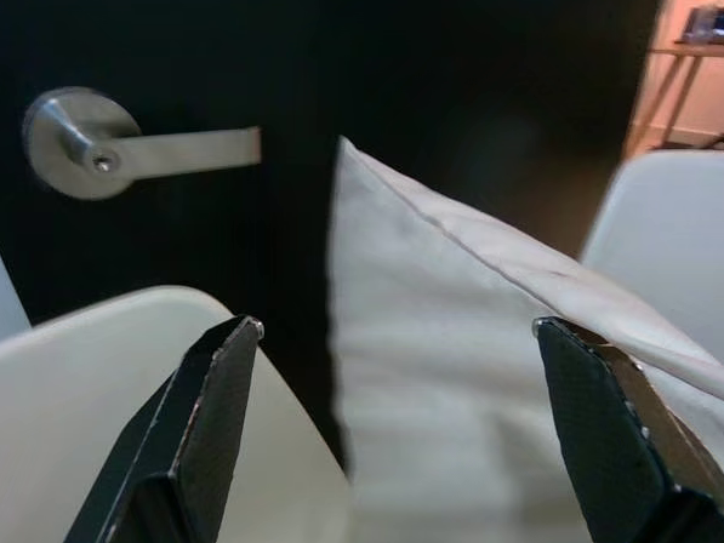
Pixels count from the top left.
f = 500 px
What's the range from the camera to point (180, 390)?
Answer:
About 8.0 centimetres.
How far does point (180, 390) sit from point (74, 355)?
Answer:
Approximately 28.2 centimetres.
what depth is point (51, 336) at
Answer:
Point (51, 336) sits about 30.5 centimetres away.
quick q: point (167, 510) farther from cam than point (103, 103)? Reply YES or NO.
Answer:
NO
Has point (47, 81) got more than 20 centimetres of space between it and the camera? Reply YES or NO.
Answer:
YES
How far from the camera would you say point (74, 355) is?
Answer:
Around 31.6 centimetres.
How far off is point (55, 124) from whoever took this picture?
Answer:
Maybe 28.6 centimetres.
